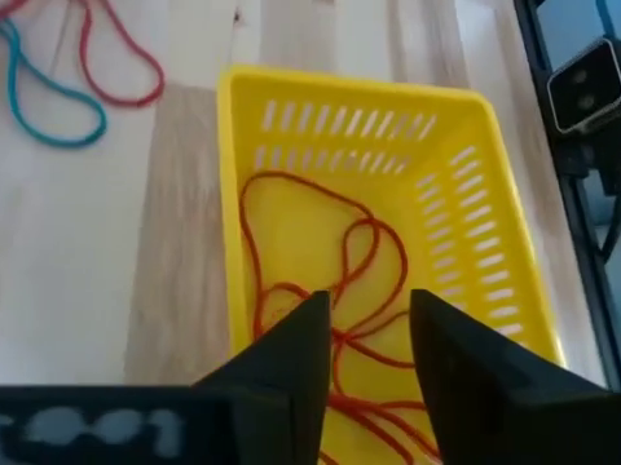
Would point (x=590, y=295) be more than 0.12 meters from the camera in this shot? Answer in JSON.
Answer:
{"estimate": true}
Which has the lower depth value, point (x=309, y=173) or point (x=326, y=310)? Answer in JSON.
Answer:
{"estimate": "point (x=326, y=310)"}
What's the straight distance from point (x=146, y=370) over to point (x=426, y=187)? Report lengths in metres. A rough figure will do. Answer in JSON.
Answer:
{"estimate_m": 0.14}
